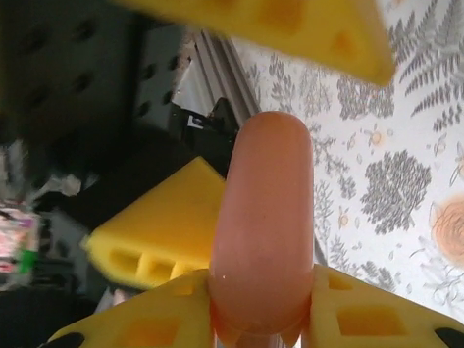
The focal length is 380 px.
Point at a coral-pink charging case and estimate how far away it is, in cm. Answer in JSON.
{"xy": [262, 201], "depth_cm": 8.2}
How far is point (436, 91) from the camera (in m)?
0.266
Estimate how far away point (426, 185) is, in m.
0.257
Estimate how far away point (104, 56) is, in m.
0.115
